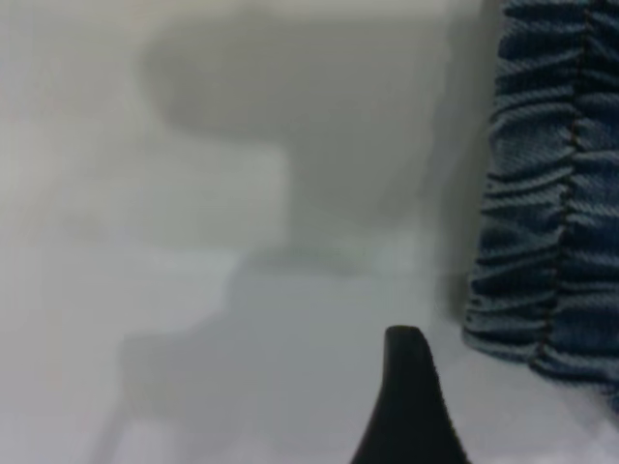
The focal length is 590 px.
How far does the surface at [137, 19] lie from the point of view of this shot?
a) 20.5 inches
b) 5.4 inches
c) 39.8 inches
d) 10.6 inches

b

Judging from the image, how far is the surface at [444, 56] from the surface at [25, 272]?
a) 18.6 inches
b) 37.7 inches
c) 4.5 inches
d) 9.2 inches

c

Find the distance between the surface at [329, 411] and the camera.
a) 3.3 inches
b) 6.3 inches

b

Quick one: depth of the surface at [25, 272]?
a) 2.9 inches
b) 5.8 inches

b

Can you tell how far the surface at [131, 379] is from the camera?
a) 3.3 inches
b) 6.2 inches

b

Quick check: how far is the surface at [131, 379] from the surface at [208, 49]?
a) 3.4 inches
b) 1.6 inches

a

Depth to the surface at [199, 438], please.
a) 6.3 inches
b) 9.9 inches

a

